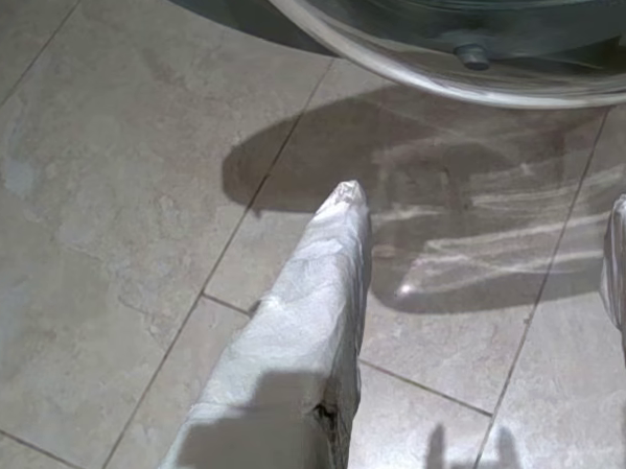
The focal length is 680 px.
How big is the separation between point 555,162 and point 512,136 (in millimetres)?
61

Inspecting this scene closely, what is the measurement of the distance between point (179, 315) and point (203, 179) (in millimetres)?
166

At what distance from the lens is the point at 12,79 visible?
93.1cm

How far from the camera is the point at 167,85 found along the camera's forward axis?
89.9cm

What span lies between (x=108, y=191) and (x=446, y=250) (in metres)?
0.400

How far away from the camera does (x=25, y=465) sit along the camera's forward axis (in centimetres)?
74.8

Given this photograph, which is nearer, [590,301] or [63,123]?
[590,301]

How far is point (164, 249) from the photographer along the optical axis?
2.677 feet

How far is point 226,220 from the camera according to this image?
32.20 inches

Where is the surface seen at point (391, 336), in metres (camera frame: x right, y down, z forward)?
(0.084, 0.109, 0.737)

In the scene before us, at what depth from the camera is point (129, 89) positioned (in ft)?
2.968

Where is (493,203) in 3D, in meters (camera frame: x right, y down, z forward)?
(0.207, -0.038, 0.779)

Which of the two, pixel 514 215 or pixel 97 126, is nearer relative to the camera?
pixel 514 215

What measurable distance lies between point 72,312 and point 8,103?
11.50 inches

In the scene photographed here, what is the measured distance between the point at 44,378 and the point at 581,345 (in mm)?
572

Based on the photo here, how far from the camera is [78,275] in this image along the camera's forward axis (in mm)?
819

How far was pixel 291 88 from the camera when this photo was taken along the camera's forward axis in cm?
87.4

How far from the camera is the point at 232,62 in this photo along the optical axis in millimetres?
901

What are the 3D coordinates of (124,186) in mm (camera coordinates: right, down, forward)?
(-216, -56, 853)

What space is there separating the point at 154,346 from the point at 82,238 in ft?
0.521

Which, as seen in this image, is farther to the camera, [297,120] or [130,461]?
[297,120]
